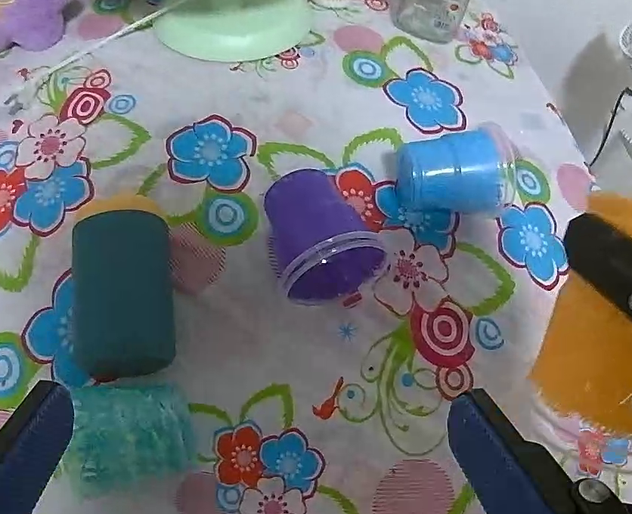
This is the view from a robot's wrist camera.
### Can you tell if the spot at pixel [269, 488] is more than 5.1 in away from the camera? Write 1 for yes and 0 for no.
1

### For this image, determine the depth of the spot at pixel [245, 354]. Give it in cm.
I'd say 30.2 cm.

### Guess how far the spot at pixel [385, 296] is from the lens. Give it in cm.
Roughly 33.5 cm.

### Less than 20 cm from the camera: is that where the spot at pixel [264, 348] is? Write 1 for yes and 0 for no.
0

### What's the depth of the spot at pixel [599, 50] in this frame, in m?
About 0.710 m from the camera.

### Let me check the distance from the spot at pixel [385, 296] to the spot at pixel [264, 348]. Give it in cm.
My estimate is 9.5 cm.

